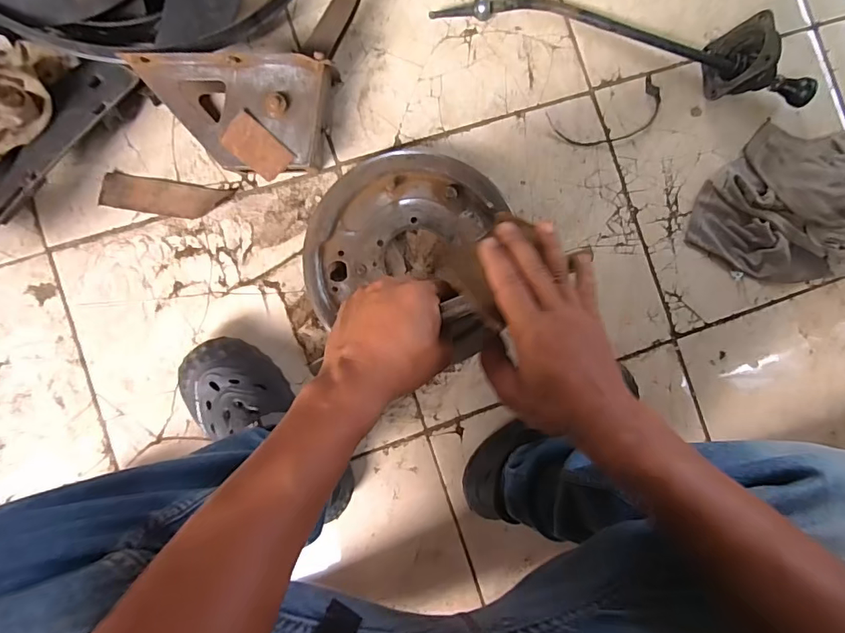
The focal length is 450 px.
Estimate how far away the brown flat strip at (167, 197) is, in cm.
63.6
